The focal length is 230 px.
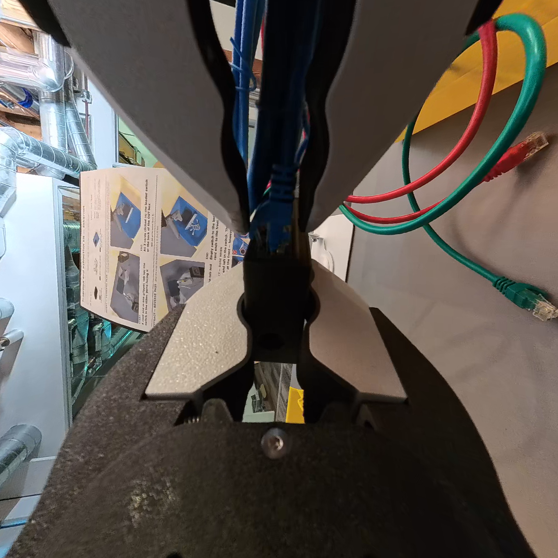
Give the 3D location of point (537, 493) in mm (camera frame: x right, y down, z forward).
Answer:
(184, 152, 166)

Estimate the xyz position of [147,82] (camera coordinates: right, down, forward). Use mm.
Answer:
(-24, -37, 44)

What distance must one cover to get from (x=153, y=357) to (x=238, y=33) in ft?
0.417

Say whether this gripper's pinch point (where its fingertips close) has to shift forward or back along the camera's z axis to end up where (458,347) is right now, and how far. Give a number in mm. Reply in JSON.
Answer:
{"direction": "forward", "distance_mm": 82}

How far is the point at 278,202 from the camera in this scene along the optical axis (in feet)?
0.244

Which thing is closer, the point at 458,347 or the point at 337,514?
the point at 337,514

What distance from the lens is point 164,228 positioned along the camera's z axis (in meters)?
0.394

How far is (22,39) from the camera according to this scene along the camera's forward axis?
2307mm

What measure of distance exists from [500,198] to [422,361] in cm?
21.4

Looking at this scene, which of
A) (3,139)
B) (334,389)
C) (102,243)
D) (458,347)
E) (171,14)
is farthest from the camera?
(3,139)

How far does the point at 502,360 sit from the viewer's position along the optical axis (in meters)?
0.191

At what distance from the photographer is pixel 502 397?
0.190m

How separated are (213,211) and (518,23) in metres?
0.166

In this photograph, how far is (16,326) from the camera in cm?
226.4

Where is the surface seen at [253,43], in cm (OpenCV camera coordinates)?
(-1.0, -9.3, 9.3)

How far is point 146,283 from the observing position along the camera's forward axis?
1.360ft

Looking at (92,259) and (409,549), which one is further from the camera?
(92,259)

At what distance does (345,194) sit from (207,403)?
0.225ft

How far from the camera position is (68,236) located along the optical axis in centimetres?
310.9

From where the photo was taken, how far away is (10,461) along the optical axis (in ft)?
7.048

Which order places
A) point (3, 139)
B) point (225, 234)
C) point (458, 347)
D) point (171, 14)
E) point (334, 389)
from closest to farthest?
point (171, 14) → point (334, 389) → point (458, 347) → point (225, 234) → point (3, 139)

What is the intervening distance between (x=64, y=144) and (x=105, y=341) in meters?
3.025

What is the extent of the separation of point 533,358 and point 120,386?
0.257 metres

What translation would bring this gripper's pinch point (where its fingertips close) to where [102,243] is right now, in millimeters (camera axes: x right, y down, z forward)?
(-338, -61, 305)

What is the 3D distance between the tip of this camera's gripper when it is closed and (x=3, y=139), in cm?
302.7

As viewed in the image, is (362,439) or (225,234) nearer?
(362,439)

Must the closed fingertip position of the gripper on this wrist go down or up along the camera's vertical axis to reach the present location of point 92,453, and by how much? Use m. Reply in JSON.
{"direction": "down", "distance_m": 0.046}
